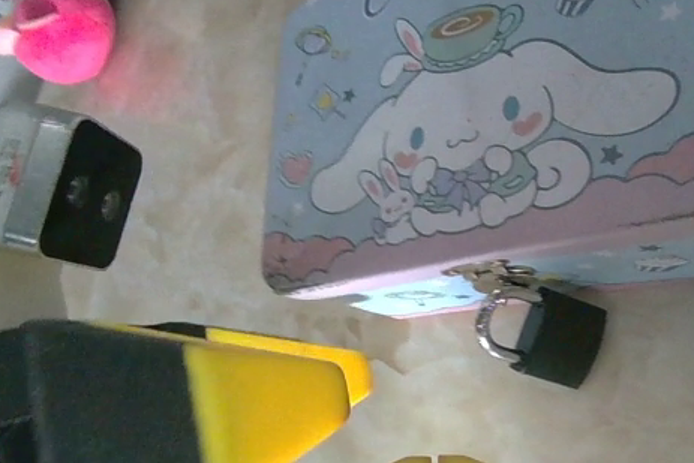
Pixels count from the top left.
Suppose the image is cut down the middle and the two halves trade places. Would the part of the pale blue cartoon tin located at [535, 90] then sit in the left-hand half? yes
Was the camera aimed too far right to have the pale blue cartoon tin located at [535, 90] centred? no
